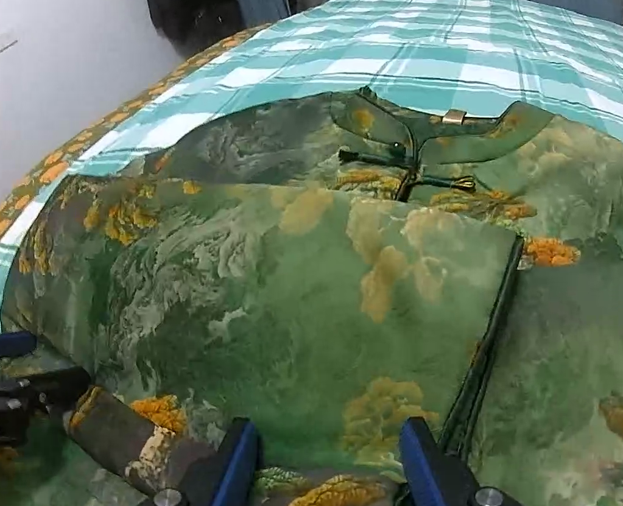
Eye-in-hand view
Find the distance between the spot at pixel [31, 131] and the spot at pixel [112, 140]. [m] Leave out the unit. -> 1.526
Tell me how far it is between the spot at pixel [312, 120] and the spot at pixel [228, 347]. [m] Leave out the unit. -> 0.175
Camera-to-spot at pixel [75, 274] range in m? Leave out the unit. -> 0.197
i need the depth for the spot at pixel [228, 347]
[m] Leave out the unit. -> 0.125
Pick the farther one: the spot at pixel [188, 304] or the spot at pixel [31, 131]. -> spot at pixel [31, 131]
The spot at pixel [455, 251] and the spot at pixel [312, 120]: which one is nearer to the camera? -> spot at pixel [455, 251]
